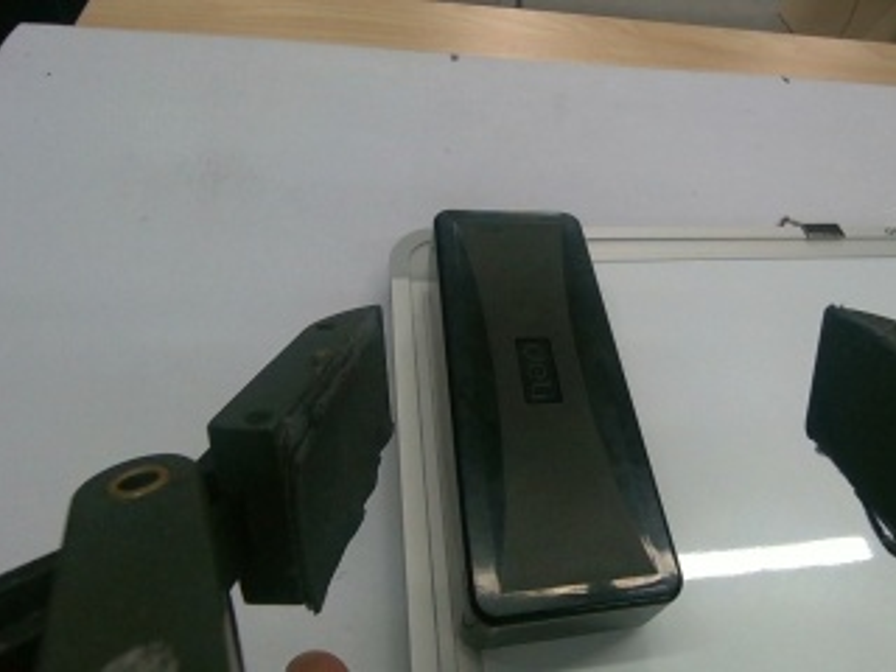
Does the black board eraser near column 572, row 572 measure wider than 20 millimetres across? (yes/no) Yes.
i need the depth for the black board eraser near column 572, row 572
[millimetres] 134
